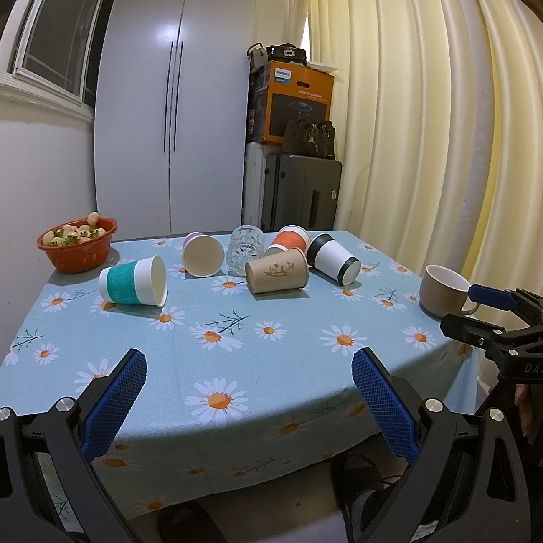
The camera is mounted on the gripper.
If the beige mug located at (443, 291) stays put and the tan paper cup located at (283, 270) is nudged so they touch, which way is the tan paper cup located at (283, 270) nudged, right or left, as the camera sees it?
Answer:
right
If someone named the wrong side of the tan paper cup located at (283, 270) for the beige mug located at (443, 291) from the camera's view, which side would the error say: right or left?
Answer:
left
